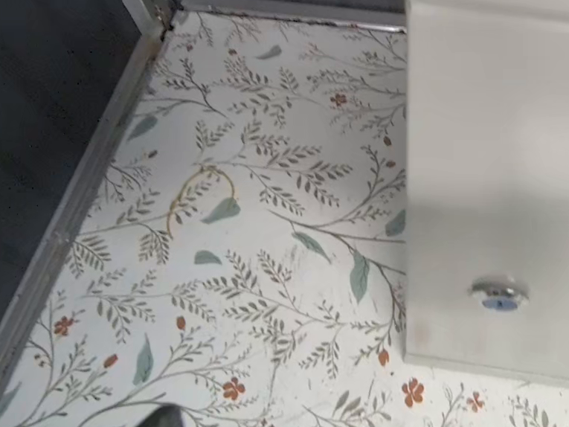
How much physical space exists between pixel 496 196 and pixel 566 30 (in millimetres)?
68

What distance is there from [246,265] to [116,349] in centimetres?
10.2

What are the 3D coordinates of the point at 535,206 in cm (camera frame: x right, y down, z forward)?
(7.7, -0.1, 14.2)

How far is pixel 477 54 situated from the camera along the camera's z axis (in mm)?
97

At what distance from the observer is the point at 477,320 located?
0.255m

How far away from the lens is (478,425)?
1.143ft

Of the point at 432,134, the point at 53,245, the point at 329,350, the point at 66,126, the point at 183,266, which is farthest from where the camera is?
the point at 66,126

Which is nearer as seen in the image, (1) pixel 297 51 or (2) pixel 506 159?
(2) pixel 506 159

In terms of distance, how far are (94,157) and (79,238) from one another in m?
0.080

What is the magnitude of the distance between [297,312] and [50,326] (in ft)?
0.592

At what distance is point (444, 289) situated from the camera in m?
0.224

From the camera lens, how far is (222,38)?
54.4 cm

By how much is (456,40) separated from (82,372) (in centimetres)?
39.7

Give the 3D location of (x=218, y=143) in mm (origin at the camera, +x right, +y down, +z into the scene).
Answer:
(-55, -62, 490)

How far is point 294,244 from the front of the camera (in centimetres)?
43.4

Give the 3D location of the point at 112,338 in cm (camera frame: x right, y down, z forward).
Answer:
(-11.7, 8.2, 43.5)

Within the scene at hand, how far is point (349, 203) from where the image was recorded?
0.438 m

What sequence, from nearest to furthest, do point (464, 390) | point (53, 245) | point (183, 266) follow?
point (464, 390), point (183, 266), point (53, 245)

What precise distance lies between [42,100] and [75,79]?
0.041 meters

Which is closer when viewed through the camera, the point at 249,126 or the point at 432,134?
the point at 432,134

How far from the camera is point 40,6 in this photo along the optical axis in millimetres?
485

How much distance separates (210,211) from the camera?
462 mm

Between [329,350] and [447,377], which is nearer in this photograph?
[447,377]
